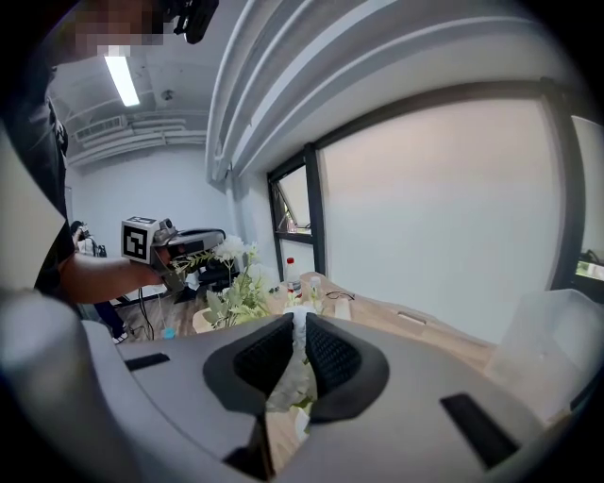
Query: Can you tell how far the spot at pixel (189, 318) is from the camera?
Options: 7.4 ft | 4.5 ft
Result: 4.5 ft
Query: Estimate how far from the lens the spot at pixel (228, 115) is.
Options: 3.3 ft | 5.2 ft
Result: 3.3 ft
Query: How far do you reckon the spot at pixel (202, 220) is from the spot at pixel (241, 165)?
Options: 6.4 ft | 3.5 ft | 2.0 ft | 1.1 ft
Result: 3.5 ft
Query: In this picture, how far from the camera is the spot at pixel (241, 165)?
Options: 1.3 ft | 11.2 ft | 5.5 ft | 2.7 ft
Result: 5.5 ft
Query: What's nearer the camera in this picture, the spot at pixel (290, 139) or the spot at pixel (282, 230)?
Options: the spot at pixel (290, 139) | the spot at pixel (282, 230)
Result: the spot at pixel (290, 139)
